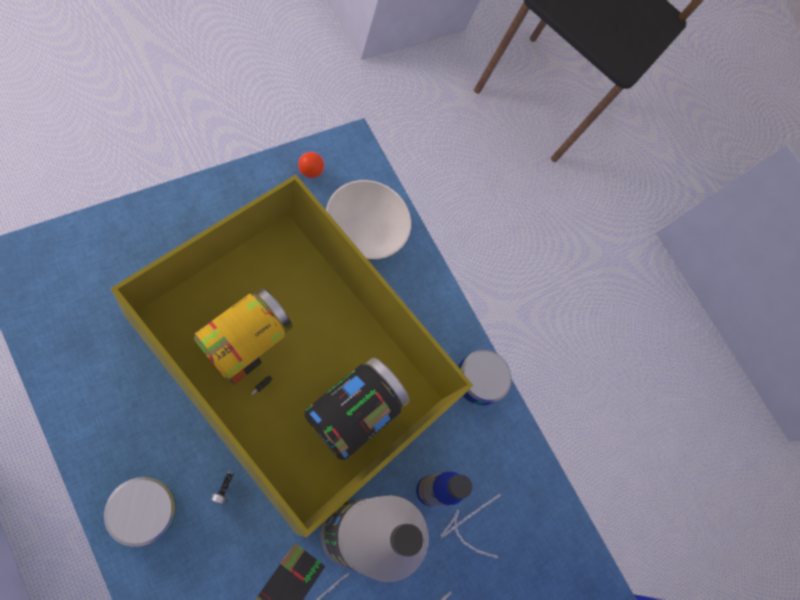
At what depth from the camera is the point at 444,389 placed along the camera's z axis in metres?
0.960

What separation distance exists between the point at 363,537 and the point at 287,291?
1.447 feet

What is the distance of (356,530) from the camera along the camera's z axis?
66.9 cm

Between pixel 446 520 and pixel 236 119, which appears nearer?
pixel 446 520

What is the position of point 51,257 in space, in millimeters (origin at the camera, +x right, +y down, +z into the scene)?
(-507, -62, 914)

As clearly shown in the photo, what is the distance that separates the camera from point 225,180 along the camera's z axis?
102.2 cm

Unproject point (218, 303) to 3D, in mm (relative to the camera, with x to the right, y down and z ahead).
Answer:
(-274, 5, 951)

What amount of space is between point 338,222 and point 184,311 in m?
0.283

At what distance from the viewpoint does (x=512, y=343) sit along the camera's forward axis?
2027 mm

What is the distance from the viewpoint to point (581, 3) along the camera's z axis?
194.8 cm

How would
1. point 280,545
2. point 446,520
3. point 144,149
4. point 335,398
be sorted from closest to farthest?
1. point 335,398
2. point 280,545
3. point 446,520
4. point 144,149

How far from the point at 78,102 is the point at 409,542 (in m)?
1.842

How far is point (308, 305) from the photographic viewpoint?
0.986 m

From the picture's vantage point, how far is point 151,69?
2017 mm

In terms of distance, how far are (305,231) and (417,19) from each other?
1464 mm

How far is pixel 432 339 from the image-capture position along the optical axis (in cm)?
89.3

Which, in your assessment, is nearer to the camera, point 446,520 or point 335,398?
point 335,398
